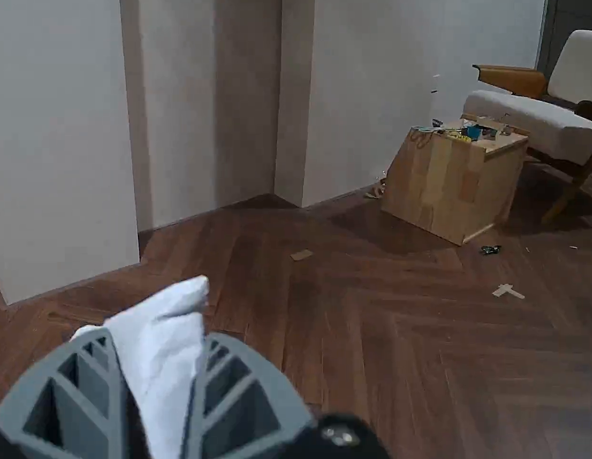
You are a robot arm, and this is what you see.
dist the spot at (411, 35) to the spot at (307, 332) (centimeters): 153
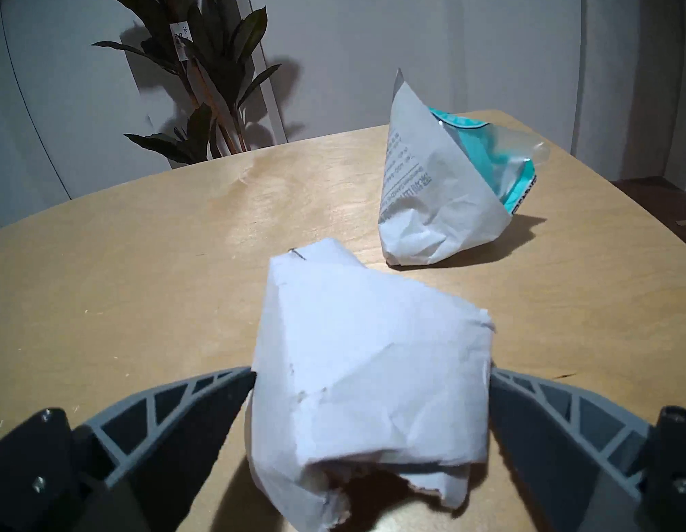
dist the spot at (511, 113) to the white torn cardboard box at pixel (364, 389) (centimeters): 154
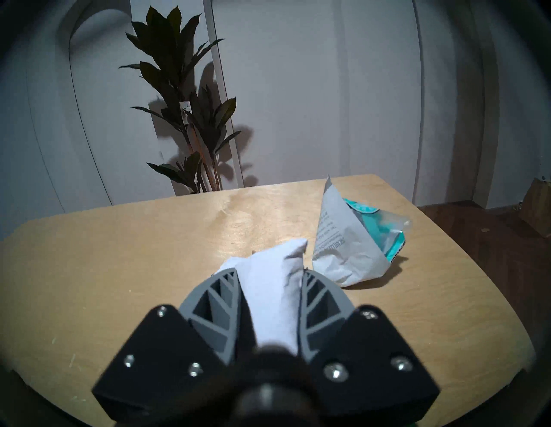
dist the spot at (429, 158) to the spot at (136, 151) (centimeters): 237
